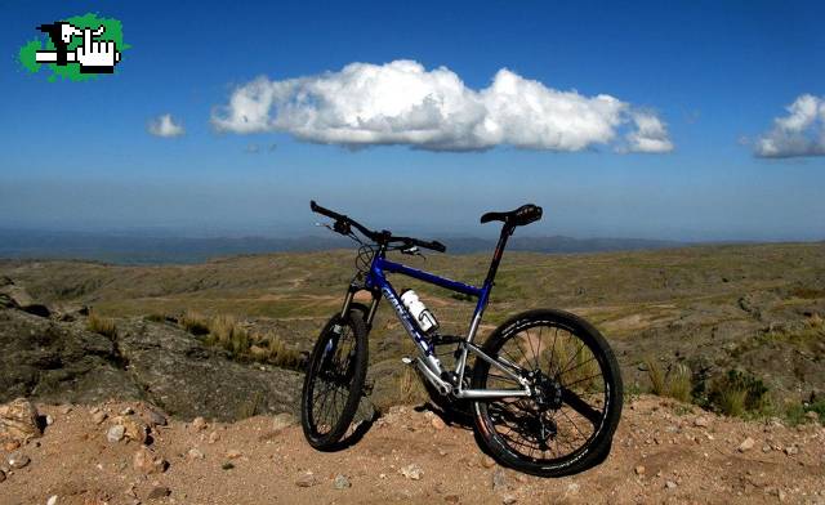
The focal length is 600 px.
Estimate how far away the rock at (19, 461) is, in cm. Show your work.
Opposite edges: (6, 460), (30, 460)
True size ≈ 24.3 cm
Size in pixels = 30 - 6 = 24 px
Depth = focal length · true size / size in pixels = 600 · 24.3 / 24 = 607.5 cm
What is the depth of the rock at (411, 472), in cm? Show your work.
Opposite edges: (399, 472), (423, 472)
True size ≈ 24.1 cm
Size in pixels = 423 - 399 = 24 px
Depth = focal length · true size / size in pixels = 600 · 24.1 / 24 = 602.5 cm
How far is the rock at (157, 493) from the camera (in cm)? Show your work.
Opposite edges: (148, 492), (171, 492)
True size ≈ 21.7 cm
Size in pixels = 171 - 148 = 23 px
Depth = focal length · true size / size in pixels = 600 · 21.7 / 23 = 566.1 cm
